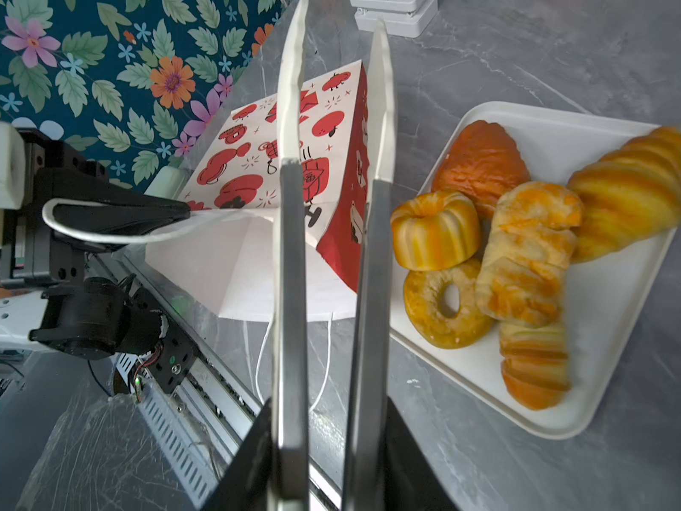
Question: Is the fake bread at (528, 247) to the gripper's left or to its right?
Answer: right

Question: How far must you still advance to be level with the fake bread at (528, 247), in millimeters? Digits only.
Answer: 137

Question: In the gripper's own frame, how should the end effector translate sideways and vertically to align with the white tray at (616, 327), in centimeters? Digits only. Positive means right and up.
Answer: [25.5, -8.5]

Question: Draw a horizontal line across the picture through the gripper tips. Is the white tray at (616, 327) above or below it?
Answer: above

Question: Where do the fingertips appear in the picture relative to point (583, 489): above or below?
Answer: above

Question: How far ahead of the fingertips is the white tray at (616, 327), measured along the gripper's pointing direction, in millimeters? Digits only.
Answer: 130

